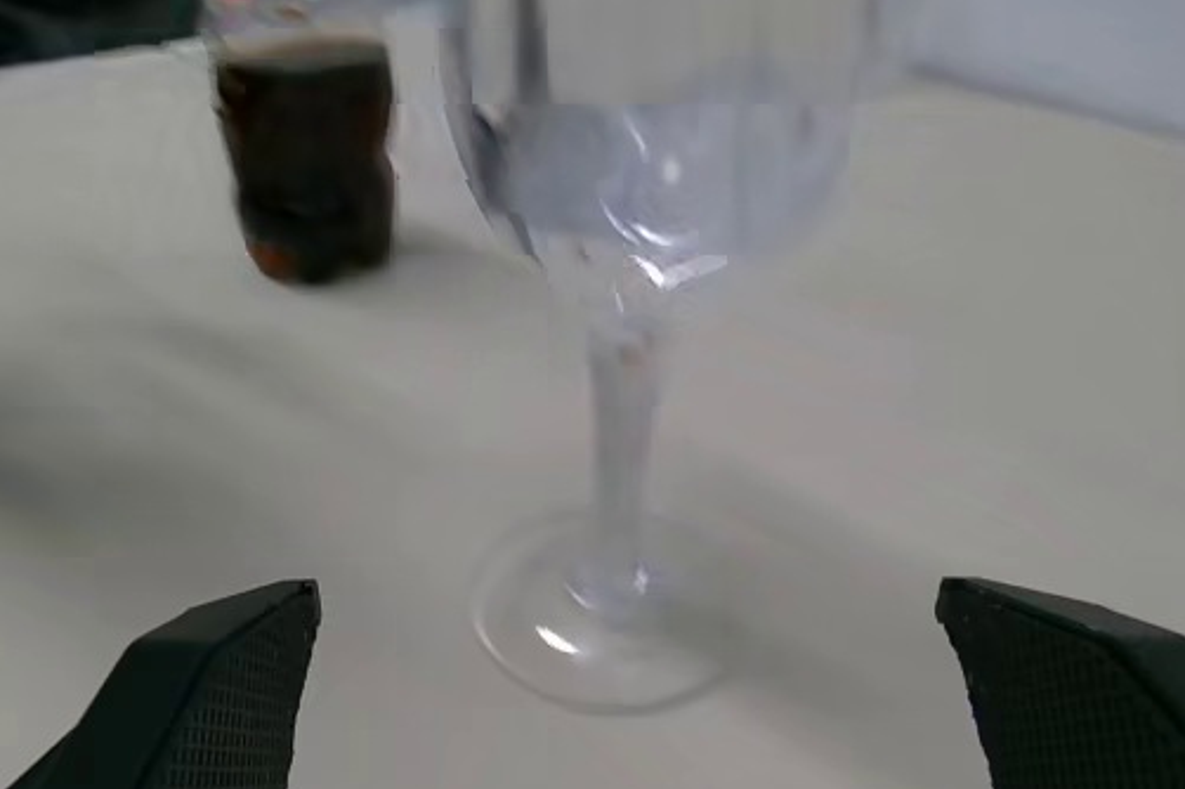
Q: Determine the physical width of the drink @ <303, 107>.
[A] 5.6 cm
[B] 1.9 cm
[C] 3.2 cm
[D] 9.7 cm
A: A
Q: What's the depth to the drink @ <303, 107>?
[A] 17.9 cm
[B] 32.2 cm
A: B
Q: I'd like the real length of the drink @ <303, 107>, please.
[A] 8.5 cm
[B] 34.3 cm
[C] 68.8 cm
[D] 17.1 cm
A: A
